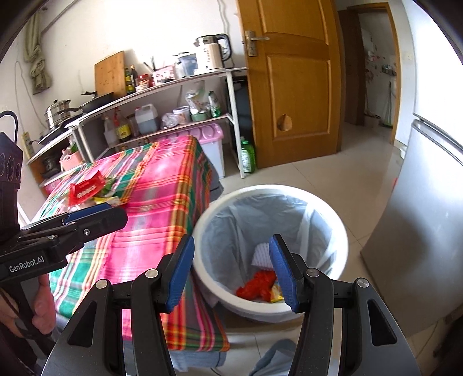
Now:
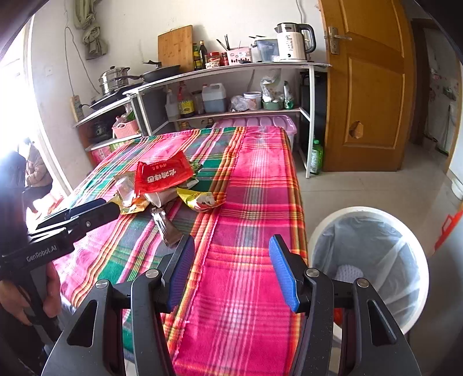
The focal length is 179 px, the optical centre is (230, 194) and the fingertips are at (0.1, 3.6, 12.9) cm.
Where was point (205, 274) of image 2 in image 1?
[110, 253]
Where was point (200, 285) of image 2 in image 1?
[106, 260]
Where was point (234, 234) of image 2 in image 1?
[131, 223]
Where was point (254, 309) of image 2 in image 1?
[137, 271]
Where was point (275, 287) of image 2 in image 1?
[152, 254]
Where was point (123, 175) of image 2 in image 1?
[63, 197]
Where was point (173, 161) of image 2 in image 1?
[93, 178]
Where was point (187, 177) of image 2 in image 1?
[101, 188]
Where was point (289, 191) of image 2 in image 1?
[177, 185]
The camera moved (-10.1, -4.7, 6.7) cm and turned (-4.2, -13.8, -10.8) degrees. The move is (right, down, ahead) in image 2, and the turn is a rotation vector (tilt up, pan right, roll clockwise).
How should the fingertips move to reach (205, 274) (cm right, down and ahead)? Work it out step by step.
In image 1: (110, 253)
Lens distortion: noticeable, but triangulation still works here
With the camera's turn undone = (110, 253) rotated by (4.2, 13.8, 10.8) degrees = (160, 216)
Shift in y = 216 - 274 = -58 px
Pixels from centre = 216 - 194 = 22 px
Depth = (focal length * move down - pixels from centre * move ahead) / shift = (179 * (-4.7) - 22 * 6.7) / (-58) = (-841.3 - 147.4) / (-58) = -988.7 / (-58) = 17.0 cm
Right of the camera: about -2.6 cm
Down from the camera: about 8.2 cm
Offset = (right, down, depth) - fingertips = (-2.6, 8.2, 17.0) - (0.1, 3.6, 12.9) = (-2.7, 4.6, 4.1) cm
Between the fingers? no
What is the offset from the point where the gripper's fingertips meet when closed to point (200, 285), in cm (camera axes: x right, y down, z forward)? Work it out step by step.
In image 1: (106, 260)
Lens distortion: noticeable, but triangulation still works here
With the camera's turn undone = (106, 260) rotated by (4.2, 13.8, 10.8) degrees = (156, 221)
Shift in y = 221 - 285 = -64 px
Pixels from centre = 221 - 194 = 27 px
Depth = (focal length * move down - pixels from centre * move ahead) / shift = (179 * (-4.7) - 27 * 6.7) / (-64) = (-841.3 - 180.9) / (-64) = -1022.2 / (-64) = 16.0 cm
Right of the camera: about -3.0 cm
Down from the camera: about 9.1 cm
Offset = (right, down, depth) - fingertips = (-3.0, 9.1, 16.0) - (0.1, 3.6, 12.9) = (-3.1, 5.5, 3.1) cm
Between the fingers? no
